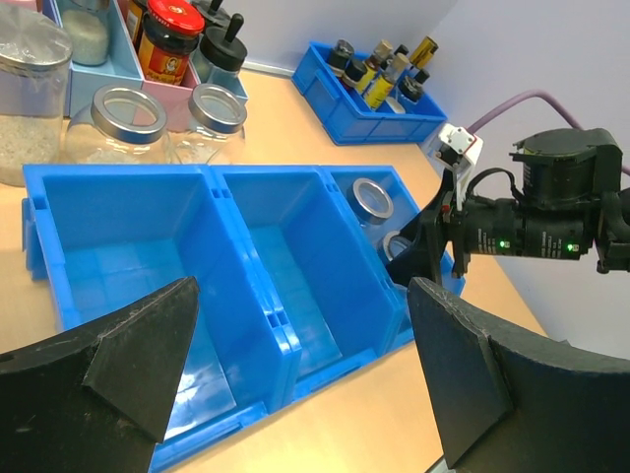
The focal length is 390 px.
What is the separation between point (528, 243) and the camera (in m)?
0.359

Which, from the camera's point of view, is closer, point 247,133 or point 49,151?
point 49,151

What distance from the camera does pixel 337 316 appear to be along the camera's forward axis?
18.86 inches

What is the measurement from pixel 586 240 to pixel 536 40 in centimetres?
61.9

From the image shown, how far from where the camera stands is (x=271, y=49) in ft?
2.435

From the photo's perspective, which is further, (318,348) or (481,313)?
(318,348)

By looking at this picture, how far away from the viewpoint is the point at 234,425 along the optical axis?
31.7 centimetres

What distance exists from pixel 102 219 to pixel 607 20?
2.849ft

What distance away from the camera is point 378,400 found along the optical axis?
1.553ft

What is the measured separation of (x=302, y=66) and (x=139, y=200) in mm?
527

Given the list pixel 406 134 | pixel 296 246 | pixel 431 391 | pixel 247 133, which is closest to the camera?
pixel 431 391

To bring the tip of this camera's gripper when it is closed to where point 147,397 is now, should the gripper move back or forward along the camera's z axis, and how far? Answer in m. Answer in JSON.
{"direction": "back", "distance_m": 0.043}

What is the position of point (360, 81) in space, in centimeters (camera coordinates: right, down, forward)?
(8.7, -32.8, 78.3)

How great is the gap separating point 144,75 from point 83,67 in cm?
9.3

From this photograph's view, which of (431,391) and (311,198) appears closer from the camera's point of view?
(431,391)

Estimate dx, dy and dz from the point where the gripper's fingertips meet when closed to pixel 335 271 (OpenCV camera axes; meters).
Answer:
(0.027, 0.019, 0.322)

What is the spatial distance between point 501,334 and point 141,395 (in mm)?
93

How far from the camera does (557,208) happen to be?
0.330 metres

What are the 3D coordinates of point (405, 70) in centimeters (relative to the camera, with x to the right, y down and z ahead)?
(18.7, -36.8, 82.3)

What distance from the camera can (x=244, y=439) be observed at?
366 millimetres

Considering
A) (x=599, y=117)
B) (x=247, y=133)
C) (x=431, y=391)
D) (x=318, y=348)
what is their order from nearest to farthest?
(x=431, y=391) → (x=318, y=348) → (x=247, y=133) → (x=599, y=117)

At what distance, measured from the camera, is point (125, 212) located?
1.195 feet

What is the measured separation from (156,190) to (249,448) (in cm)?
25.9

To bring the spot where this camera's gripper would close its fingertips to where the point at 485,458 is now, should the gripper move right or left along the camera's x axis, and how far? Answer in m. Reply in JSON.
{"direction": "right", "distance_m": 0.044}

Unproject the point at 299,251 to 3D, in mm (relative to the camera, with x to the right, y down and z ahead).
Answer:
(-24, 13, 518)

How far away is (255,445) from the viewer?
1.210ft

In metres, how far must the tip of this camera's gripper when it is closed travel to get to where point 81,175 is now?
0.248
